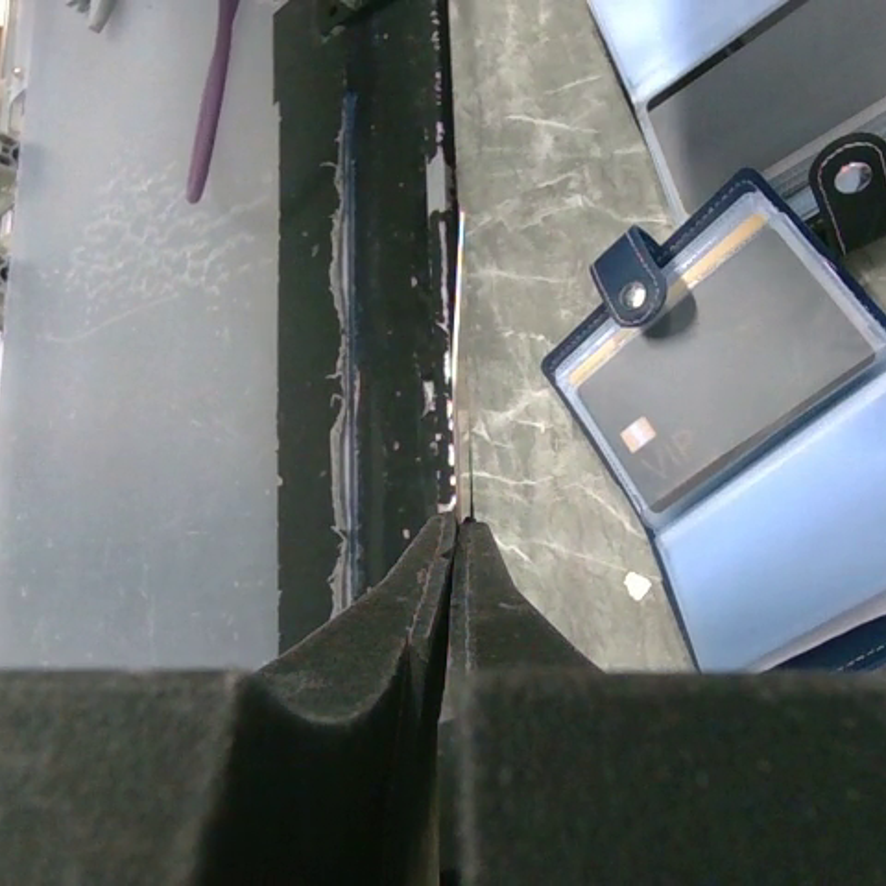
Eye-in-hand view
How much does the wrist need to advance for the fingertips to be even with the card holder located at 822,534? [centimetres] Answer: 4.2 cm.
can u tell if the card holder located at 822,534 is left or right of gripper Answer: Right.
